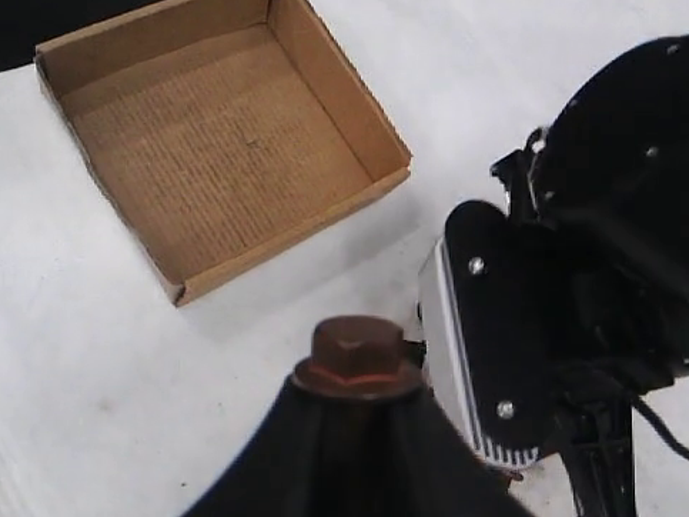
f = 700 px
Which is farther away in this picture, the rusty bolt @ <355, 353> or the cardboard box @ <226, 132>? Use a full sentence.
Of the rusty bolt @ <355, 353> and the cardboard box @ <226, 132>, the more remote from the camera is the cardboard box.

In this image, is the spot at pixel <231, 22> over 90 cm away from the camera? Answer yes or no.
no

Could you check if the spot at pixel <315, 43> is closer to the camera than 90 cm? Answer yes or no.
yes

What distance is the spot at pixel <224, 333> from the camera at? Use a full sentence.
The camera's distance to the spot at pixel <224, 333> comes out to 38.5 cm.

